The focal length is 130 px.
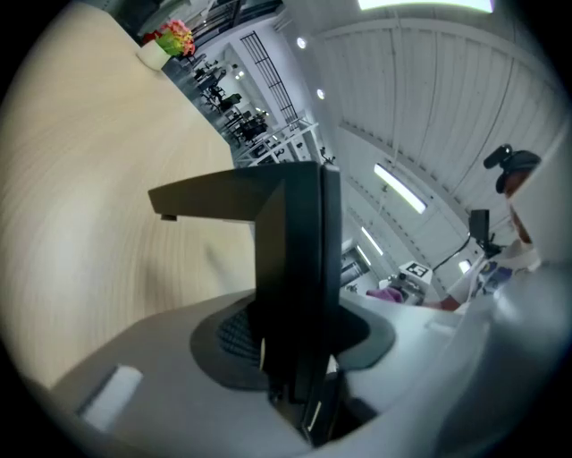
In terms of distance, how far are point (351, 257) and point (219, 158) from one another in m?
5.493

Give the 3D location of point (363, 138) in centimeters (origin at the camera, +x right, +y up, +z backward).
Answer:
(142.5, 165.2, -209.0)

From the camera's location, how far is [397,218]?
2757 millimetres

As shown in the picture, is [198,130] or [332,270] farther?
[198,130]

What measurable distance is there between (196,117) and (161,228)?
1.790 ft

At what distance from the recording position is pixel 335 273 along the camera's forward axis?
6.1cm

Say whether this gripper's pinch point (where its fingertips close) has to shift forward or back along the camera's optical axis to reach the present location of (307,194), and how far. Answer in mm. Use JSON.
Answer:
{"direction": "back", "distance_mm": 50}

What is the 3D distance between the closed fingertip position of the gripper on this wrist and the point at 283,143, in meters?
2.346

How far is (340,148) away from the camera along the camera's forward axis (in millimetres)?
3076

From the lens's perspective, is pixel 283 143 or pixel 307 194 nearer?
pixel 307 194

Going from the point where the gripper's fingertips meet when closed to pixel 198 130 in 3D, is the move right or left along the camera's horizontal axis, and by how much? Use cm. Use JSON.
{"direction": "left", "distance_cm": 31.1}

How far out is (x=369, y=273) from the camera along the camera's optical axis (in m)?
4.525

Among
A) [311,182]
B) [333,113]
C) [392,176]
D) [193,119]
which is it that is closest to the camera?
[311,182]

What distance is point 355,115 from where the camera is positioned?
2.007m

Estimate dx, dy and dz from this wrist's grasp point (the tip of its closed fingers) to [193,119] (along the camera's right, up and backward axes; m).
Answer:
(-0.346, 0.436, -0.241)

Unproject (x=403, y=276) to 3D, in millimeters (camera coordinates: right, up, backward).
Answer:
(292, -129, -267)

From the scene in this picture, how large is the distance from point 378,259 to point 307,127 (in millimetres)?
4786

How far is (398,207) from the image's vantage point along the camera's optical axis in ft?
8.273

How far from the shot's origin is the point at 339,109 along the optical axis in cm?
220.9

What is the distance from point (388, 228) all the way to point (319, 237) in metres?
4.294

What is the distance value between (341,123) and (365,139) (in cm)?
77.8

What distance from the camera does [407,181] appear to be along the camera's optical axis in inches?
70.52

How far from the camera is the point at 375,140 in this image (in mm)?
1940

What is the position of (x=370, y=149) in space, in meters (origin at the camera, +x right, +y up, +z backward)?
(1.685, 1.547, -2.286)

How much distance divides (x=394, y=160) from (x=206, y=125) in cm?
244.3

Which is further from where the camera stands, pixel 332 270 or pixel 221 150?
pixel 221 150

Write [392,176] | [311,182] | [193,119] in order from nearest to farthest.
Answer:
[311,182] < [193,119] < [392,176]
